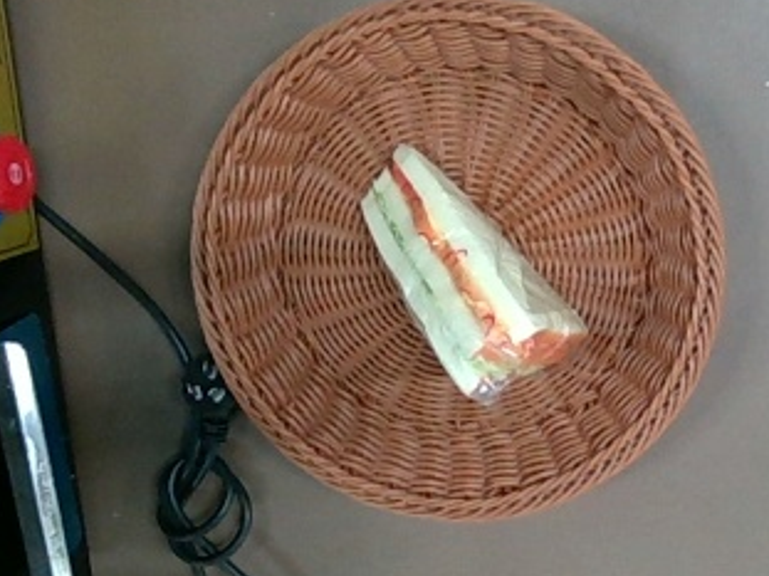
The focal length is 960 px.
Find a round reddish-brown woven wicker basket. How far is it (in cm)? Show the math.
Position in the image: (649, 221)
Edges: (191, 257), (723, 257)
Apparent size = 723 - 191 = 532 px
Actual size ≈ 29.0 cm
Depth = focal length · actual size / apparent size = 960 · 29.0 / 532 = 52.3 cm
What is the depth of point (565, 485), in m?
0.553
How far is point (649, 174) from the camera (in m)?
0.529
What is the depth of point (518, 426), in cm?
58.3
